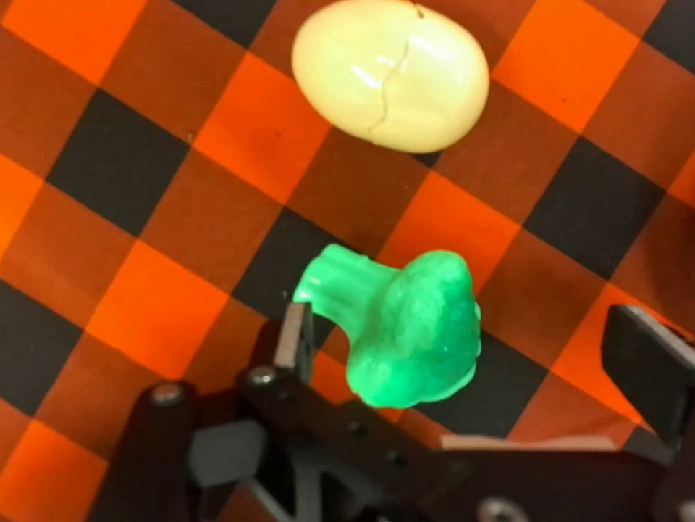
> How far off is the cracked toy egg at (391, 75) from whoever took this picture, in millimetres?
156 millimeters
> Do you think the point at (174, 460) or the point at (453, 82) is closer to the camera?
the point at (174, 460)
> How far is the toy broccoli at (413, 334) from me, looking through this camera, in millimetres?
157 millimeters
